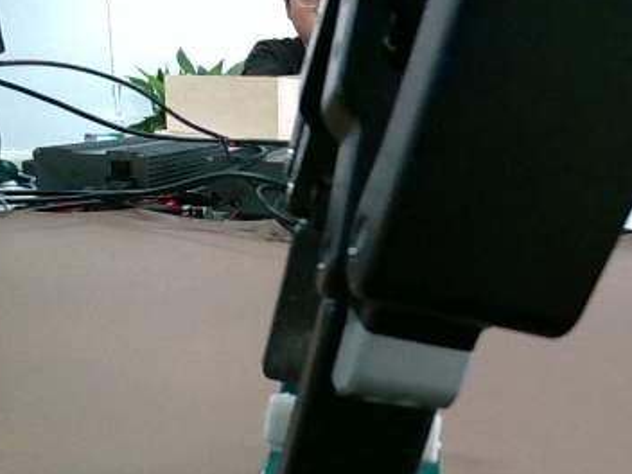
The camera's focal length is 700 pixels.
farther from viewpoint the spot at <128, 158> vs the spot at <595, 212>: the spot at <128, 158>
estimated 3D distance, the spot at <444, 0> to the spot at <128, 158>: 674 mm
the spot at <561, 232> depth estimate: 90 mm
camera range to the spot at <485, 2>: 82 mm
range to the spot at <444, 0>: 86 mm
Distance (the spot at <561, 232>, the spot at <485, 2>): 30 mm
